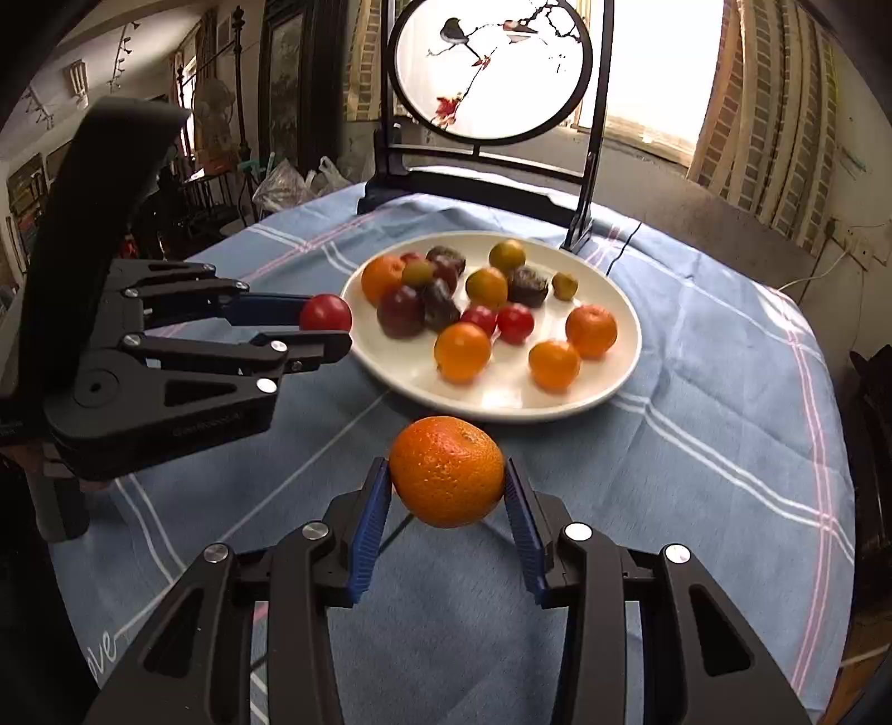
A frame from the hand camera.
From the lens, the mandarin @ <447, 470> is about 10.9 cm away.
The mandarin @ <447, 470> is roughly 4.0 cm across.
